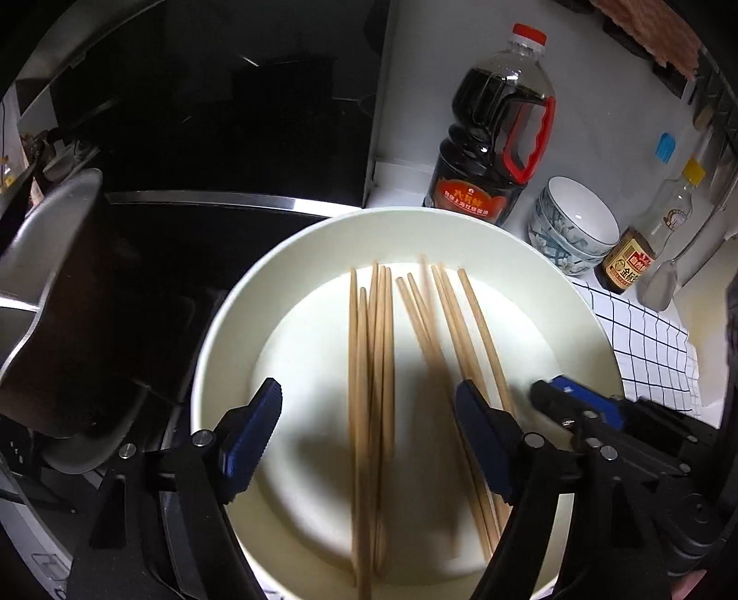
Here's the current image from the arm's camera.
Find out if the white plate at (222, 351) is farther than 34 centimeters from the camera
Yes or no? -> no
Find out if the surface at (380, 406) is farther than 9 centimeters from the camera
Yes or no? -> yes
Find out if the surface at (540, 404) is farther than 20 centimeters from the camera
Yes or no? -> no
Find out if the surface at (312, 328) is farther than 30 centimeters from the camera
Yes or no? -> no
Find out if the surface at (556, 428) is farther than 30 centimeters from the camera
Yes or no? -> no
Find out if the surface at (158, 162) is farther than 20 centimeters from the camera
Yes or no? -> yes
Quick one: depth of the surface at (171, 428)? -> 17 centimeters
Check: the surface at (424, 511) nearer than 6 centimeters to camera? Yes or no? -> no
